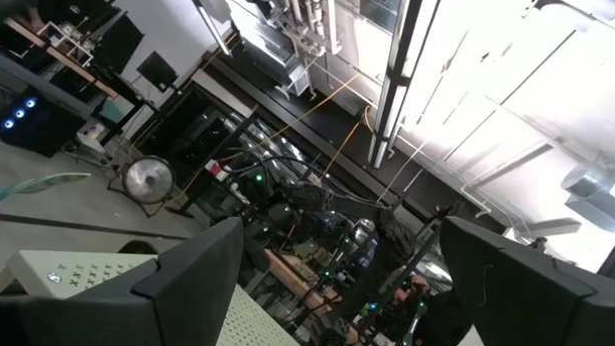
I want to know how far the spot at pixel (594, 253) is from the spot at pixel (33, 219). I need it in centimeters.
472.7 centimeters
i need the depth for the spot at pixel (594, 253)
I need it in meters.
3.030 meters
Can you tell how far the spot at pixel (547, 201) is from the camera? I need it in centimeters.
347.8 centimeters
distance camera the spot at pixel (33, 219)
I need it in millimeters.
2258 millimeters
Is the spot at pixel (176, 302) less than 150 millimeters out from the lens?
yep
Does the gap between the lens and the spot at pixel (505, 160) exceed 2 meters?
yep
